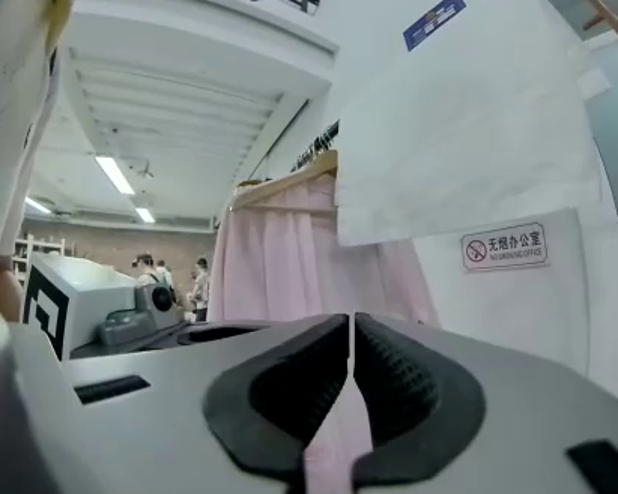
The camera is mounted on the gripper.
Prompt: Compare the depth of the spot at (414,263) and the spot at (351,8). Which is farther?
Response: The spot at (351,8)

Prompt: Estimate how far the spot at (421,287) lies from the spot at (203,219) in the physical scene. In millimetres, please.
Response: 6686 mm

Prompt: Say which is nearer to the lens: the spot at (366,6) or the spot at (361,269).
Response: The spot at (361,269)

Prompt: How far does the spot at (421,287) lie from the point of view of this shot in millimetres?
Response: 533 mm

